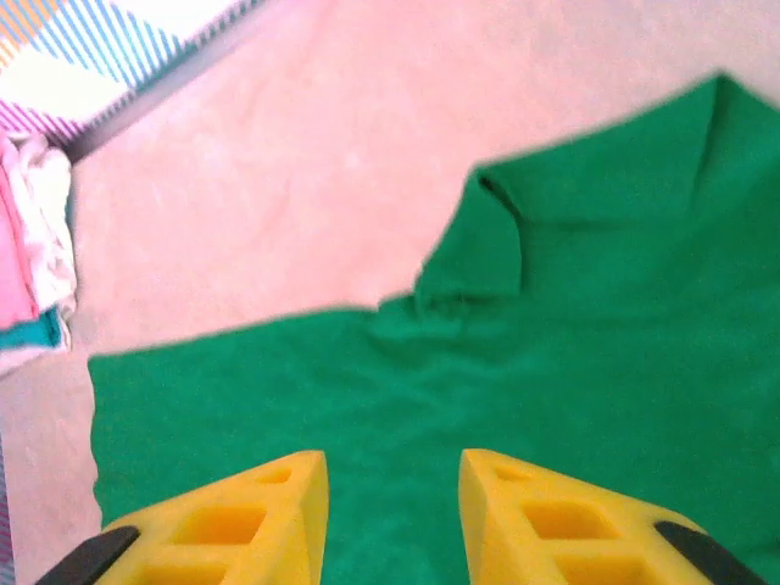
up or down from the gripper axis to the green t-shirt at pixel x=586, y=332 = down
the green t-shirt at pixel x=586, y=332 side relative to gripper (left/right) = right
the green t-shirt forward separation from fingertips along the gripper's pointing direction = 13.0cm
